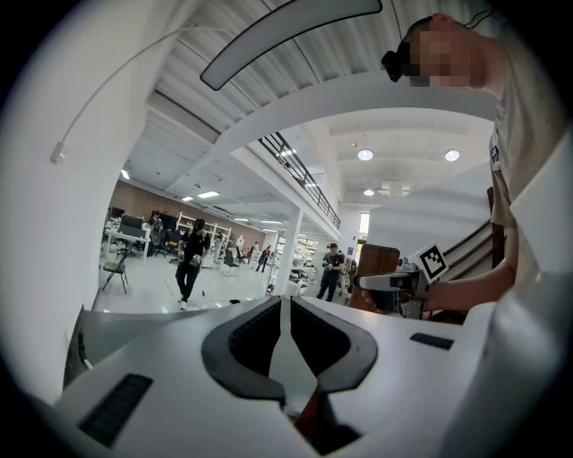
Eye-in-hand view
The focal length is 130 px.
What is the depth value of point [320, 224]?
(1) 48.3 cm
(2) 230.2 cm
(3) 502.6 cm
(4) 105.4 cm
(3) 502.6 cm
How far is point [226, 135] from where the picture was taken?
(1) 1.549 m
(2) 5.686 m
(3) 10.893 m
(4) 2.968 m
(1) 1.549 m
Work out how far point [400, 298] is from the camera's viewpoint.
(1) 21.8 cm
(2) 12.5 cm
(1) 21.8 cm
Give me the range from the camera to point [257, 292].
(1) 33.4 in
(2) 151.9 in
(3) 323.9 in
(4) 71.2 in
(2) 151.9 in
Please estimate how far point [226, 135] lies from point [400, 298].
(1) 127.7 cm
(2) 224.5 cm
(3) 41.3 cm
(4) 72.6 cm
(2) 224.5 cm
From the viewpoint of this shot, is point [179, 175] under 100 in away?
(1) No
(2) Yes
(1) No
